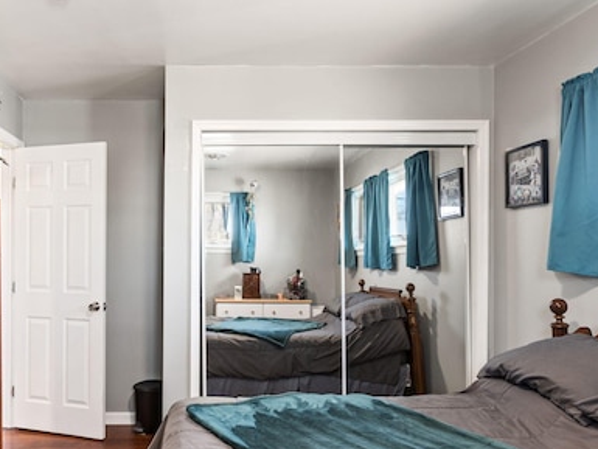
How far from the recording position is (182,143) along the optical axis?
409cm

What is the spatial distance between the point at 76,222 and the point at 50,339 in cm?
85

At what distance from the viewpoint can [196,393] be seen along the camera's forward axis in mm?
4017

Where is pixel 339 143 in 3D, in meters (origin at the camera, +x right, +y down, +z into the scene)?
(0.27, -0.52, 4.08)

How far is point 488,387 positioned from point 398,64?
7.34ft

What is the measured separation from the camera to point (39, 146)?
15.9 ft

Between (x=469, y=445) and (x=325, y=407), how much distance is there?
0.65 meters

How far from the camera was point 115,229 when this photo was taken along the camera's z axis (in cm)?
497

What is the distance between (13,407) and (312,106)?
3058 mm

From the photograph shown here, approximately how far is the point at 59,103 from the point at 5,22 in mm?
1637

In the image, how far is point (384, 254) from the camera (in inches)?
161

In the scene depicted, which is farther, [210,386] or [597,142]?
[210,386]

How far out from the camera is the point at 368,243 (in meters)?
4.09

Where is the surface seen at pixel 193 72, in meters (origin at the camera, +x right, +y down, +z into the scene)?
(-0.65, -0.96, 4.12)

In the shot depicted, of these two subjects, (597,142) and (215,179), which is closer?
(597,142)

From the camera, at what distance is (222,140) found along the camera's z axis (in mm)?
4101

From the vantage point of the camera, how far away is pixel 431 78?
4084 millimetres

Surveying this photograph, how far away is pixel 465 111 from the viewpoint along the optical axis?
4.07 m

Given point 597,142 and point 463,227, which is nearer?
point 597,142

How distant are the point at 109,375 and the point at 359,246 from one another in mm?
2237

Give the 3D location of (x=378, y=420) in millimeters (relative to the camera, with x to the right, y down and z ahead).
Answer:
(288, 710, 2229)
